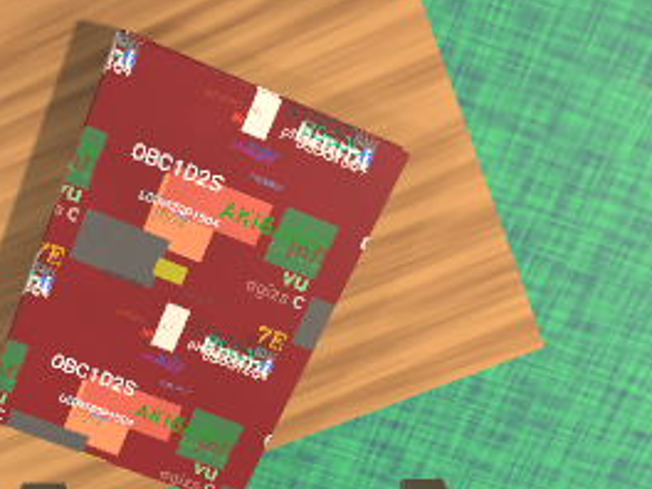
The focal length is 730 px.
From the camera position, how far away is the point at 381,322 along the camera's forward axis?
331 millimetres

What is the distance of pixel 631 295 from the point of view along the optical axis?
339 millimetres

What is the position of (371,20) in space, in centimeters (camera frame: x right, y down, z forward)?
(1.7, -8.8, 28.7)

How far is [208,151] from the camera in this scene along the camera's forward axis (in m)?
0.282

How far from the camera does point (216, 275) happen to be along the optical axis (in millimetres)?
300

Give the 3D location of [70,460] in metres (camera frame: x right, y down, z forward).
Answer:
(-0.120, 0.101, 0.337)

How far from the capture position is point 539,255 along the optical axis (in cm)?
32.8

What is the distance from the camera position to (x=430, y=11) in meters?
0.289

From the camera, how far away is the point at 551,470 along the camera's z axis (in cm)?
36.5

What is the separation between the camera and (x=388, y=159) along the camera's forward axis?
292mm
